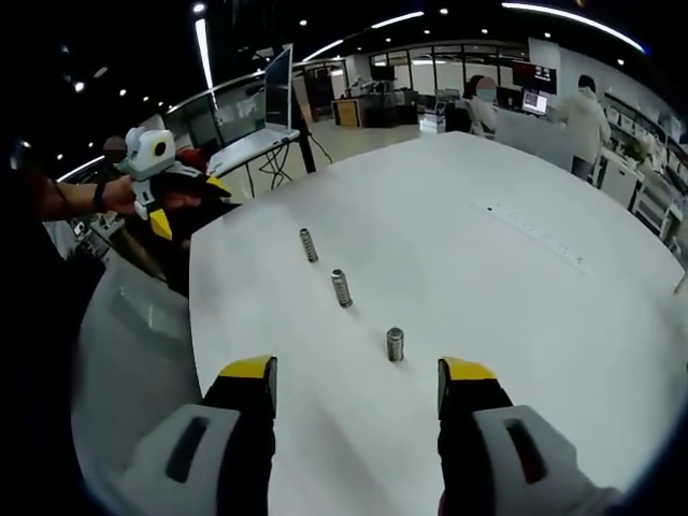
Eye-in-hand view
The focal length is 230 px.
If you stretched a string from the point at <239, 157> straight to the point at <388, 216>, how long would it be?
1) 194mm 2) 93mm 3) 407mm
3
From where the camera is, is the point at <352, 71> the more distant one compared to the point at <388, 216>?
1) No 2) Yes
2
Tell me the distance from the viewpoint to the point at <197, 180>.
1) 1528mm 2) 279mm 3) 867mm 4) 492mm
2
